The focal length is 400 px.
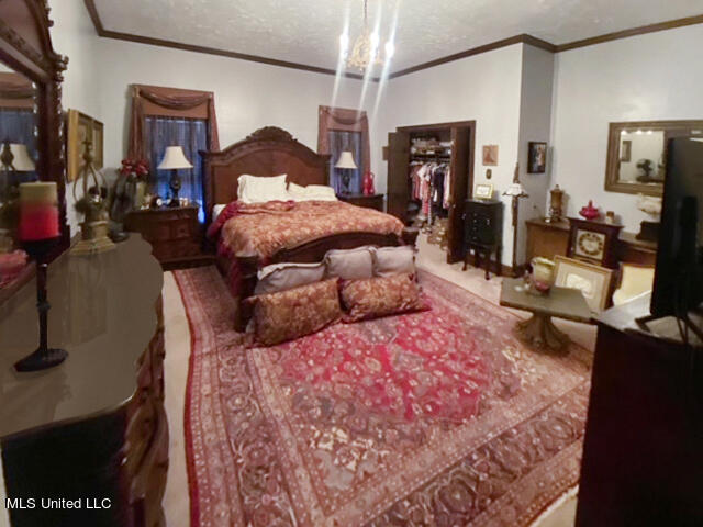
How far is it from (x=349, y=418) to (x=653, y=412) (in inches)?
54.7

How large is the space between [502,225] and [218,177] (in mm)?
3586

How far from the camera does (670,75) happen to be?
3762mm

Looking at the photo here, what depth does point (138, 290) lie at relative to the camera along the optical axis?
1.49 metres

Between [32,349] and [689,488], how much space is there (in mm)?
1701

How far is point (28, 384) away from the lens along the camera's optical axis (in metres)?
0.85

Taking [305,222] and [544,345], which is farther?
[305,222]

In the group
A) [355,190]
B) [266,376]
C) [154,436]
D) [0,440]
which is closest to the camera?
[0,440]

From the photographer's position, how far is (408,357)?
2729mm

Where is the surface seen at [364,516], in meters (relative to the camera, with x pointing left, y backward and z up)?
(-0.05, -1.58, -0.99)

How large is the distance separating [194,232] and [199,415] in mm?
3161

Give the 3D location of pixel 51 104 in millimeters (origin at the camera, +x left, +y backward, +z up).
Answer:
(1411, -1889, 746)

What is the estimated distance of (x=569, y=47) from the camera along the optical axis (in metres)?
4.44

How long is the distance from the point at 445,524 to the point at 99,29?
5386 millimetres

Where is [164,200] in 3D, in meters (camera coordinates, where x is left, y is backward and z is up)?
(2.32, -4.97, 0.78)

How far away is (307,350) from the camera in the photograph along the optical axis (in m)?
2.80

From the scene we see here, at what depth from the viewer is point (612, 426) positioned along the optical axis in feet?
3.86

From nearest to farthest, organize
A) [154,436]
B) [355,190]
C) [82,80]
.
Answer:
1. [154,436]
2. [82,80]
3. [355,190]

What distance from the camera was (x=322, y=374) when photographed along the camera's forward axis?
8.26ft

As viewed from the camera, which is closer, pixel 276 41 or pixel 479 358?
pixel 479 358

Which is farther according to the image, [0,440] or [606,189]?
[606,189]

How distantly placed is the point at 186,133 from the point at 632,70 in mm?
4990

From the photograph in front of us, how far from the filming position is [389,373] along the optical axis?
2535 millimetres
